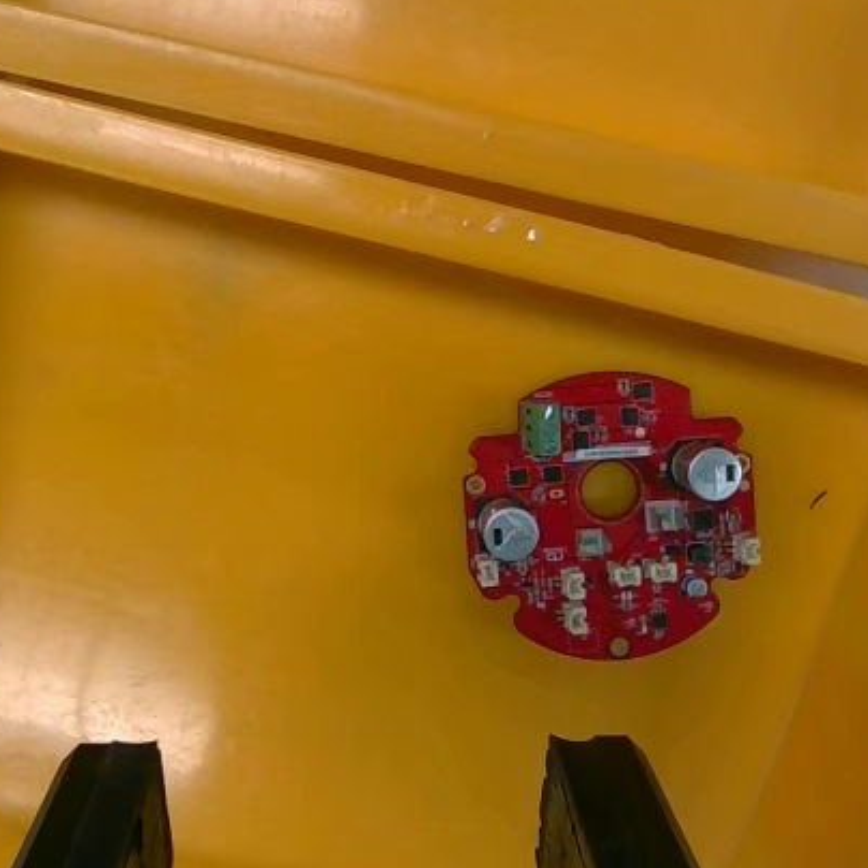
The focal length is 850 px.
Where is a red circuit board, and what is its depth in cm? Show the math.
Location: (649, 576)
Edges: (599, 372), (621, 659)
Size in pixels = √((621 - 599)² + (659 - 372)²) = 288 px
Real size ≈ 9.1 cm
Distance = focal length × real size / size in pixels = 850 × 9.1 / 288 = 26.9 cm
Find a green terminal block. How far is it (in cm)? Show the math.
Location: (542, 428)
Edges: (540, 402), (540, 456)
Size in pixels = 456 - 402 = 54 px
Real size ≈ 1.6 cm
Distance = focal length × real size / size in pixels = 850 × 1.6 / 54 = 25.2 cm
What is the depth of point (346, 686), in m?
0.287
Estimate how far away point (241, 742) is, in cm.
29.1
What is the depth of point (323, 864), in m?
0.301
